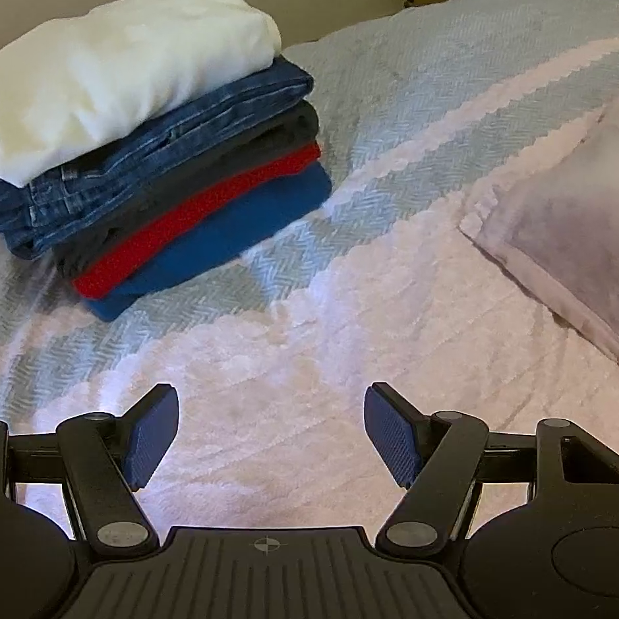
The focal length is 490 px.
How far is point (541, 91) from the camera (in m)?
0.545
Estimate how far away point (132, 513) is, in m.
0.064
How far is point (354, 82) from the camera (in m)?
0.631
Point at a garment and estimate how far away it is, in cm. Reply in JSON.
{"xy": [276, 203], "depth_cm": 53.0}
